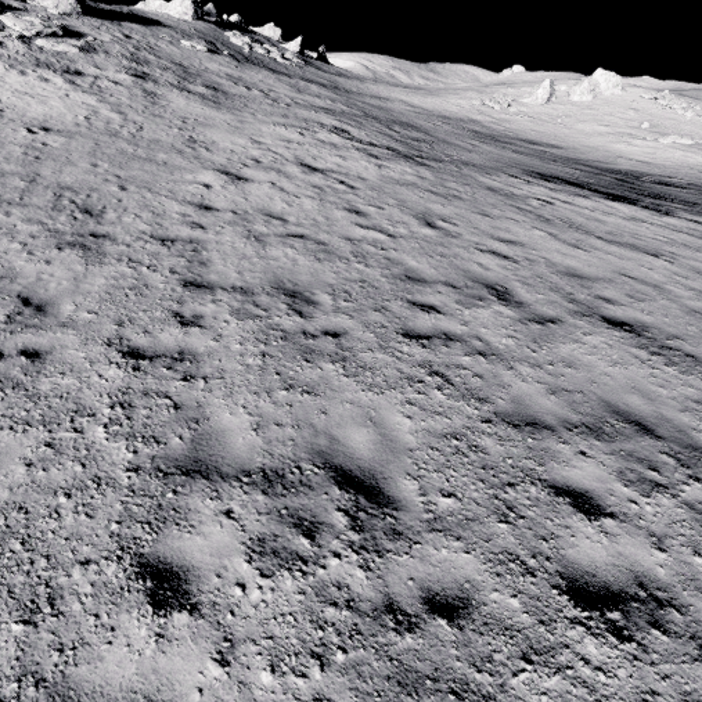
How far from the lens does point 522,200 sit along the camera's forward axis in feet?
50.6

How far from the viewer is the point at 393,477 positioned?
488cm

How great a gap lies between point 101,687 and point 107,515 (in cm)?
138

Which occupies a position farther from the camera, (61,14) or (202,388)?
(61,14)

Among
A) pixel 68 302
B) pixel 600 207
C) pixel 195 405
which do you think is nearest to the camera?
pixel 195 405

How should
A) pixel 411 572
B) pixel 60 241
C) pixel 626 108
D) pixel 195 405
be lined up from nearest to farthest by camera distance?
1. pixel 411 572
2. pixel 195 405
3. pixel 60 241
4. pixel 626 108

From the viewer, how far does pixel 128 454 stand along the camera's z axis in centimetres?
478

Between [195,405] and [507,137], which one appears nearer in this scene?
[195,405]

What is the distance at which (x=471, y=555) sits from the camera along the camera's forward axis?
4.24m

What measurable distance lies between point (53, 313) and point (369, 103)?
35724 mm

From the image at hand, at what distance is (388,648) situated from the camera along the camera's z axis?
3.57m

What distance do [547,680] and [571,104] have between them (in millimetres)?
54158

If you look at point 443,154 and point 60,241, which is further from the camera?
point 443,154

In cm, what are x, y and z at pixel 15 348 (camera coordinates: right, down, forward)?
(-451, -6, 600)

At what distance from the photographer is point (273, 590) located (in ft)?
12.6

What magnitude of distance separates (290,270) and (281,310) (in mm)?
1552

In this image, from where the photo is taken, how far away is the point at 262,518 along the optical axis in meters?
4.34

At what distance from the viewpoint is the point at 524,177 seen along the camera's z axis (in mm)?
18842

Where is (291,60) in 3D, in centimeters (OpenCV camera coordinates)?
(-656, -3212, 4656)

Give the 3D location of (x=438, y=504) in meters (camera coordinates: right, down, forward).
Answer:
(0.89, 1.55, 4.65)

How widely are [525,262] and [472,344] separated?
4.39 meters

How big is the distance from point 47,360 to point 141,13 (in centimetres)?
4785

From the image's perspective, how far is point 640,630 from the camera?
12.6ft
